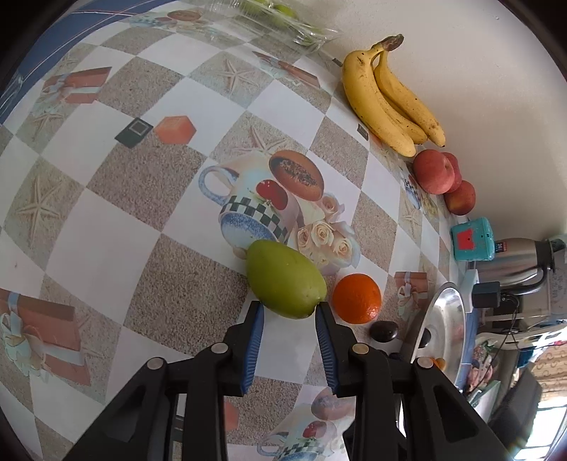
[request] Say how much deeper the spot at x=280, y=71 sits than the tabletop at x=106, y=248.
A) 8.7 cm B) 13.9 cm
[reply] A) 8.7 cm
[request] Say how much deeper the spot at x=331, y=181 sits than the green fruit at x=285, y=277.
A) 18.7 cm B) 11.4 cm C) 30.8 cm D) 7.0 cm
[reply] D) 7.0 cm
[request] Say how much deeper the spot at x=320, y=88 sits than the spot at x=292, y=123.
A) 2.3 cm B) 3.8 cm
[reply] B) 3.8 cm
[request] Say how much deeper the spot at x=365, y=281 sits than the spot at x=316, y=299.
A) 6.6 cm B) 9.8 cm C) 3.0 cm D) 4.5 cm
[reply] C) 3.0 cm
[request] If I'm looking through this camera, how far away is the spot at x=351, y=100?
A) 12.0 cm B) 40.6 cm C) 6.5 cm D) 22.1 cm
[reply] D) 22.1 cm
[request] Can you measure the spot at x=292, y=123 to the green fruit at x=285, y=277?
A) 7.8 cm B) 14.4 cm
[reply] B) 14.4 cm
